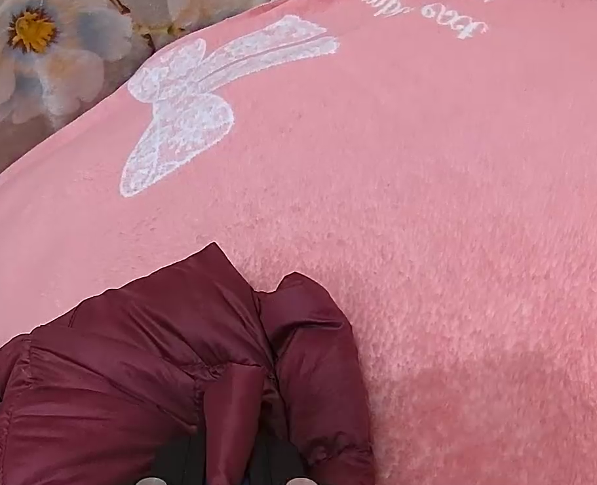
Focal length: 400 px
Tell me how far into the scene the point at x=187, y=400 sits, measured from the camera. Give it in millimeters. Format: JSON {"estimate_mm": 114}
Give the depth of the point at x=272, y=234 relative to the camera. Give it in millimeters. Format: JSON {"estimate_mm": 183}
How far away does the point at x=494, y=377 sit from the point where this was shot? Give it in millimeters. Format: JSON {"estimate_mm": 100}
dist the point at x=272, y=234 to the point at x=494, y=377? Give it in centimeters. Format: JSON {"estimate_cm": 11.4}
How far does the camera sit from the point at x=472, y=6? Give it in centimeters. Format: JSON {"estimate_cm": 27.7}
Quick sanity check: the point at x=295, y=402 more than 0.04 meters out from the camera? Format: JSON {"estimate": true}
